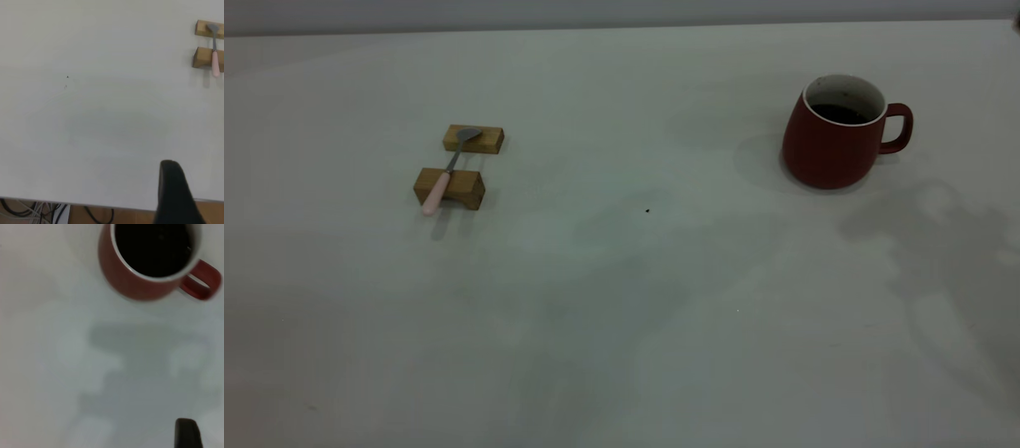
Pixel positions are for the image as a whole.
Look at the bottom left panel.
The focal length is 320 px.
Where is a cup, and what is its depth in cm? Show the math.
Location: (126, 282)
Edges: (99, 262), (205, 262)
Span in the image = 205 − 99 = 106 px
Physical span ≈ 11.1 cm
Distance = focal length × physical span / span in the image = 320 × 11.1 / 106 = 33.5 cm
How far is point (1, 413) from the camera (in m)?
0.33
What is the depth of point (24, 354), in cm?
33.5
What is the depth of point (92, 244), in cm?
34.7
